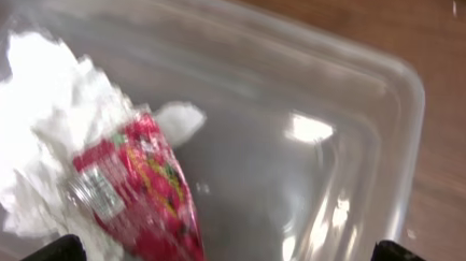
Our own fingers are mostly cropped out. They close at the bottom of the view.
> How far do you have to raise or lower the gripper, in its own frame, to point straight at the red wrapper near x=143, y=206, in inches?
Down by 2.4 in.
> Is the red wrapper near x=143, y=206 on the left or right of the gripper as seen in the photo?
Left.
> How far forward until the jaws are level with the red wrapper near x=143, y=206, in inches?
3.9 in.
